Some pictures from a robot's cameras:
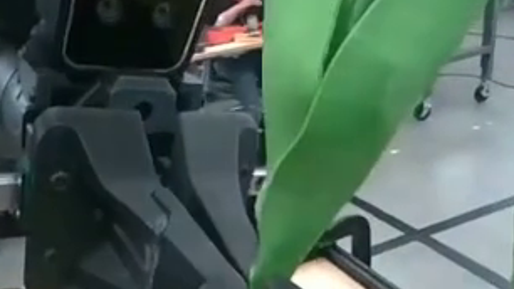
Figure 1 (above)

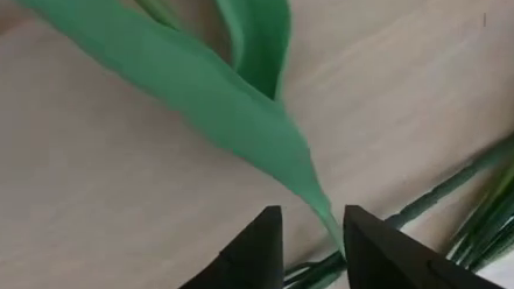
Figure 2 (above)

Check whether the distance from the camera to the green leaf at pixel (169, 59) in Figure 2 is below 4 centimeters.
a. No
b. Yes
a. No
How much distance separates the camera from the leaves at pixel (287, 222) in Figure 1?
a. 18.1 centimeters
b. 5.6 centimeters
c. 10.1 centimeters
c. 10.1 centimeters
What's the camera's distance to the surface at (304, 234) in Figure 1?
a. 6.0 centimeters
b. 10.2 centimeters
b. 10.2 centimeters
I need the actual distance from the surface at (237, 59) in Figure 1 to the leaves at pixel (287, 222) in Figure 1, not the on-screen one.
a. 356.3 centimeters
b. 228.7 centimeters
a. 356.3 centimeters
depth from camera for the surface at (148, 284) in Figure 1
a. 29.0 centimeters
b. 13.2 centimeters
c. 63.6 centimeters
b. 13.2 centimeters
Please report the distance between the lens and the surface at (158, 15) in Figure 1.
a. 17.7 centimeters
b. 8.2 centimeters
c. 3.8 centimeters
a. 17.7 centimeters
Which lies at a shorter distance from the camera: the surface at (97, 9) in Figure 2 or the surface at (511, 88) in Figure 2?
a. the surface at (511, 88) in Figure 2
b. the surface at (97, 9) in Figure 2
b. the surface at (97, 9) in Figure 2
